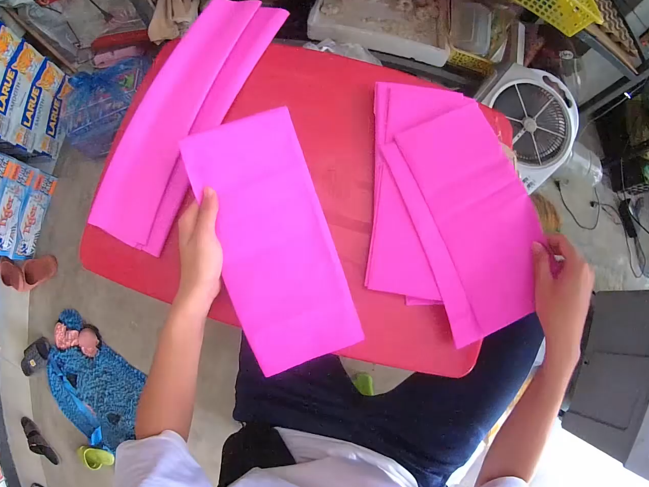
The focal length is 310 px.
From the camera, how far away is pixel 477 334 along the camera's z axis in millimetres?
356

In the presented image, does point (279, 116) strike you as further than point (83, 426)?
No

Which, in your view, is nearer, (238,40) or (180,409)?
(180,409)

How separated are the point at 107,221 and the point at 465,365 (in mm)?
552

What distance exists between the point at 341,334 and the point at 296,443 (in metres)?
0.220

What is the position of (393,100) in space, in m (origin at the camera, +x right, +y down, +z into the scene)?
(0.097, -0.199, 0.396)

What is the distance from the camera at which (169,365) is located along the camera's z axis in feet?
1.042

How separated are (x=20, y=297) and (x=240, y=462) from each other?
3.628ft

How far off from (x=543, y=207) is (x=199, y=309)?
1.089m

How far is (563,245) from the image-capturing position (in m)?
0.291

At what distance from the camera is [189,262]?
316 mm

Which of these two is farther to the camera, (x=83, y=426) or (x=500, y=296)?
(x=83, y=426)

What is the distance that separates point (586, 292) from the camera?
259mm

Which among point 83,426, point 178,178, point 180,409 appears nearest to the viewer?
point 180,409

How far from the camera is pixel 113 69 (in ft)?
2.215

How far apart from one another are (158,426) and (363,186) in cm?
43.3

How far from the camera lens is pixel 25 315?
75.7cm

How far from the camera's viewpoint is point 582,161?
904 mm

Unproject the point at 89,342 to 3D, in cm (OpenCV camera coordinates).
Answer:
(-77.0, 31.6, 77.8)

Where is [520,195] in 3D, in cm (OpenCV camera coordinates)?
(25.2, -6.4, 34.3)

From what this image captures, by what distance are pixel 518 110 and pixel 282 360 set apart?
37.14 inches

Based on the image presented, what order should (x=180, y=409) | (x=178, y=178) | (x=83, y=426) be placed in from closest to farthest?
(x=180, y=409) → (x=178, y=178) → (x=83, y=426)

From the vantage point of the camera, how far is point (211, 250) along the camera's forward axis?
1.074 feet
